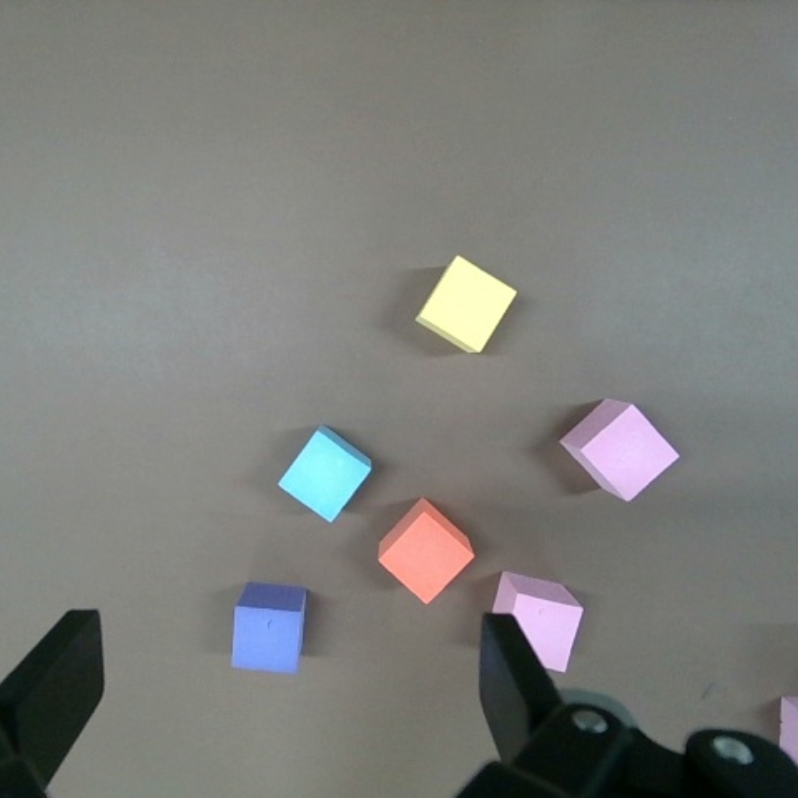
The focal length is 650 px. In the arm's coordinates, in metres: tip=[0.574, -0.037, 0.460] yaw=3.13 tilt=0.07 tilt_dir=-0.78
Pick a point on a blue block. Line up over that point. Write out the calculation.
Blue block: pixel (328, 472)
Going straight down, the gripper lands at: (344, 458)
Error right in the picture ≈ -0.014 m
Error up in the picture ≈ -0.013 m
Picture right, in the arm's axes = (cos(yaw), sin(yaw)) = (cos(3.13), sin(3.13)) = (-1.000, 0.012)
Picture up, in the arm's axes = (-sin(yaw), cos(yaw)) = (-0.012, -1.000)
Move = error right · picture right + error up · picture up = -0.014 · (-1.000, 0.012) + (-0.013) · (-0.012, -1.000) = (0.014, 0.013) m
Target = tip + move = (0.574, -0.037) + (0.014, 0.013) = (0.588, -0.024) m
Length of the move = √(0.014² + 0.013²) = 0.019 m
Lined up before moving (within 0.02 m)? 0.019 < 0.02, so yes
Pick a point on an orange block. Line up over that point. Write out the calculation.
Orange block: pixel (423, 552)
Going straight down, the gripper lands at: (344, 458)
Error right in the picture ≈ 0.069 m
Error up in the picture ≈ -0.085 m
Picture right, in the arm's axes = (cos(yaw), sin(yaw)) = (cos(3.13), sin(3.13)) = (-1.000, 0.012)
Picture up, in the arm's axes = (-sin(yaw), cos(yaw)) = (-0.012, -1.000)
Move = error right · picture right + error up · picture up = 0.069 · (-1.000, 0.012) + (-0.085) · (-0.012, -1.000) = (-0.068, 0.086) m
Target = tip + move = (0.574, -0.037) + (-0.068, 0.086) = (0.506, 0.049) m
Length of the move = √((-0.068)² + 0.086²) = 0.110 m
Lined up before moving (within 0.02 m)? 0.110 ≥ 0.02, so no
